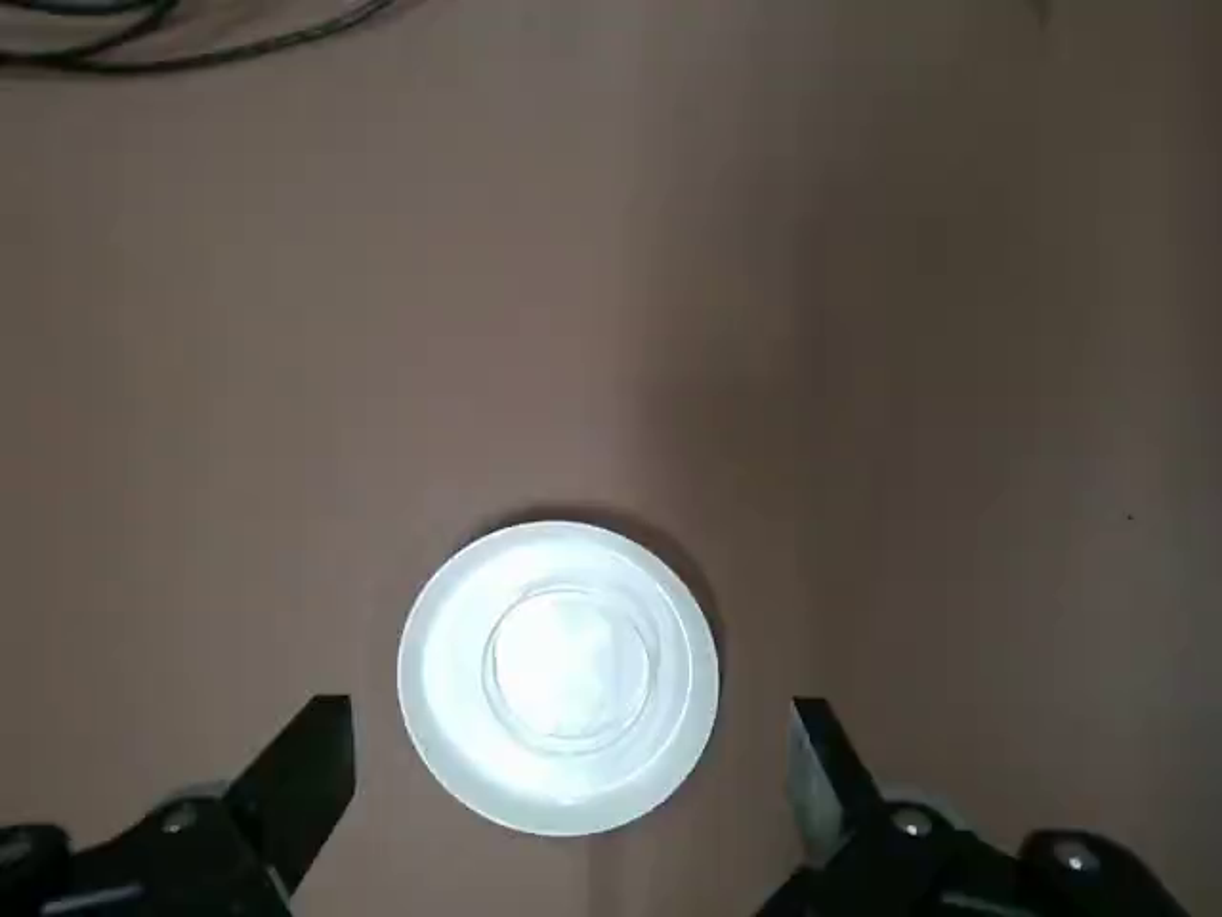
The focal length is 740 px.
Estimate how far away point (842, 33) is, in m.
0.41
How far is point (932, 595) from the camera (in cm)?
42.8
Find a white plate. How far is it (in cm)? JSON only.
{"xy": [558, 654], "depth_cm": 43.7}
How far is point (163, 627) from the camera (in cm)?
45.5
